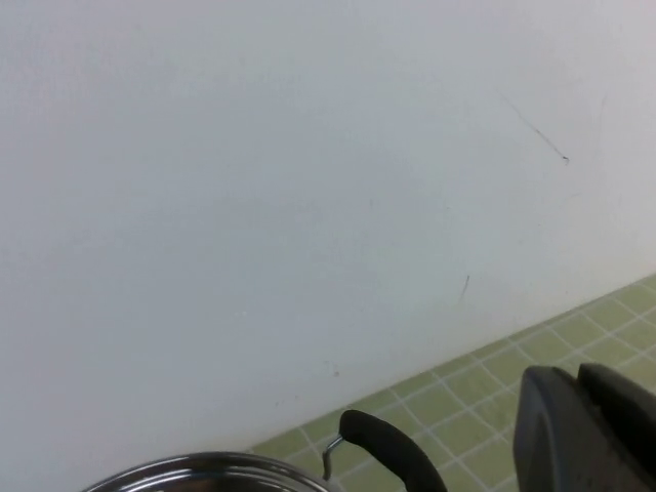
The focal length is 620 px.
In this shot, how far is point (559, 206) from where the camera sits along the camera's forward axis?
555mm

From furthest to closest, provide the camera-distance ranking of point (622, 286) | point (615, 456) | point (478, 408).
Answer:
point (622, 286)
point (478, 408)
point (615, 456)

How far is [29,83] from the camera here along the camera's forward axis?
1.026 ft

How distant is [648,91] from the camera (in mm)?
543

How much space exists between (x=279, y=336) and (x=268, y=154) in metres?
0.149

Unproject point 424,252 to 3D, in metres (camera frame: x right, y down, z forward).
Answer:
(0.081, -0.001, 0.499)

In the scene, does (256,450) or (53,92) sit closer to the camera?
(53,92)

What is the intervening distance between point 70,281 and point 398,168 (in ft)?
0.758

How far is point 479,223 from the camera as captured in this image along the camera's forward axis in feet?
1.687

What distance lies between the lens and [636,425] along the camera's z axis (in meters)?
0.089

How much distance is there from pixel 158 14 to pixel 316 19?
91 mm

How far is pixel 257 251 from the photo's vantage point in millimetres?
420

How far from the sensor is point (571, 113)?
0.508 meters

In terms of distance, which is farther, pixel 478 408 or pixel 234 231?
pixel 478 408

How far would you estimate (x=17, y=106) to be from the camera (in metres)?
0.315

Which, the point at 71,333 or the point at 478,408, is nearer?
the point at 71,333

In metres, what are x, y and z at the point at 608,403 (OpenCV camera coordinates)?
(0.043, 0.023, 0.095)

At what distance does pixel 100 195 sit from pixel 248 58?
4.50 inches

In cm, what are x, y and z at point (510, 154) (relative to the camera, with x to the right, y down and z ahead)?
(14.9, -8.0, 49.6)

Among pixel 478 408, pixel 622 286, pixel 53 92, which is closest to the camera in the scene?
pixel 53 92

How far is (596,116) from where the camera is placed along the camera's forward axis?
0.523m

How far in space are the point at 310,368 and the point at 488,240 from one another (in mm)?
187

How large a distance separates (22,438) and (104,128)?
0.213 meters
